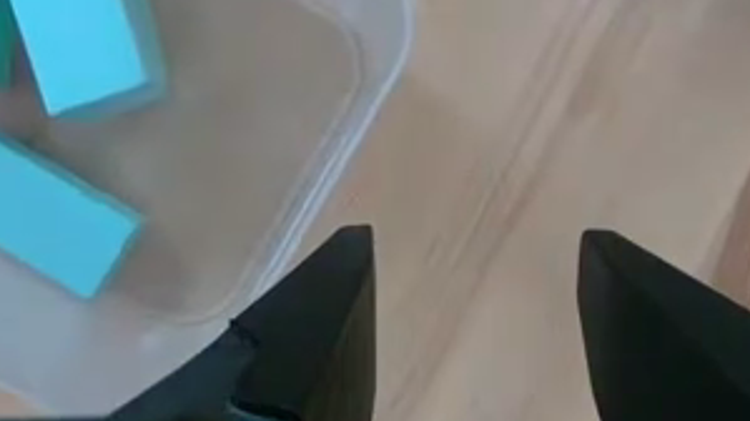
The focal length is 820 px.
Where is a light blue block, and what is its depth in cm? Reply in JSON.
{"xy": [11, 196], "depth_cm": 25.6}
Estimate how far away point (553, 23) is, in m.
0.29
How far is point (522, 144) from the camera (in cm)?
28.4
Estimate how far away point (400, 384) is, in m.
0.28
